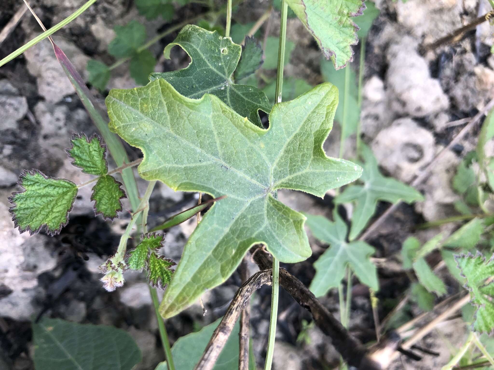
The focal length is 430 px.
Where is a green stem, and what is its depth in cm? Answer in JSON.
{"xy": [360, 90], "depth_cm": 25.8}
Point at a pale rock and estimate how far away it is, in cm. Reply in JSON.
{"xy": [412, 82], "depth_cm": 25.5}
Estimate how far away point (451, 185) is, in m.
0.271
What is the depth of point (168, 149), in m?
0.146
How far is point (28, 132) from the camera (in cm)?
19.9
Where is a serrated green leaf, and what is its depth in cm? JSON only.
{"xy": [230, 173], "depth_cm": 15.2}
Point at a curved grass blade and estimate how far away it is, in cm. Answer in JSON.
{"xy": [185, 215], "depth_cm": 16.4}
